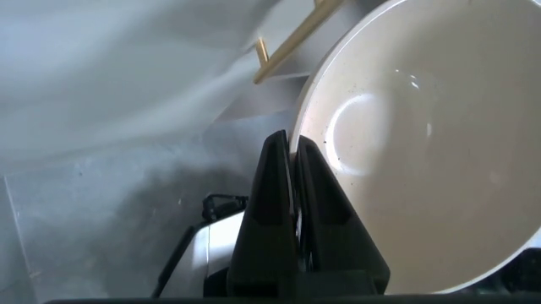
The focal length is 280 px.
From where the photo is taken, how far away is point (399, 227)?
0.168 meters

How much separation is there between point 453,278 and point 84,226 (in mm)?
751

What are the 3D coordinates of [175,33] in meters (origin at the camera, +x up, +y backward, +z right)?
(0.083, -0.186, -0.063)

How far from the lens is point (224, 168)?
802 mm

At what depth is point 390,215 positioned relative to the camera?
17.2 centimetres

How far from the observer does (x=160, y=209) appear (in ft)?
2.394

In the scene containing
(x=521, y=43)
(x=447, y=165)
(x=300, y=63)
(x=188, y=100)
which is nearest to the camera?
(x=521, y=43)

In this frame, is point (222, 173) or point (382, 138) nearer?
point (382, 138)

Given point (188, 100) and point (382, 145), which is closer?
point (382, 145)

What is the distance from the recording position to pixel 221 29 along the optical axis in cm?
20.2

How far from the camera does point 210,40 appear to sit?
0.699 feet

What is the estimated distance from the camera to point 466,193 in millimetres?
165

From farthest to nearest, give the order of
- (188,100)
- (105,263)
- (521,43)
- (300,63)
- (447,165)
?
(105,263)
(300,63)
(188,100)
(447,165)
(521,43)

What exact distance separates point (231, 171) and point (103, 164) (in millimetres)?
327

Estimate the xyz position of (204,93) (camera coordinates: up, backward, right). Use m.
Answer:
(0.079, -0.352, -0.082)

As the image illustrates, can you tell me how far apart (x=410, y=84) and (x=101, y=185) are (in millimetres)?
715

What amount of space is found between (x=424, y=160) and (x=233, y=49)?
0.177 metres

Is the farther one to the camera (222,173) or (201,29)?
(222,173)

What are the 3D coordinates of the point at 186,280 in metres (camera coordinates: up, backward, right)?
(-0.248, -0.539, -0.162)

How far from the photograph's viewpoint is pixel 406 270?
0.504 ft

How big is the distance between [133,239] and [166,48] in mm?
643

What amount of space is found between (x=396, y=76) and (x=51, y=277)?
0.813 m

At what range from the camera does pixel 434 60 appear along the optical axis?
5.99 inches
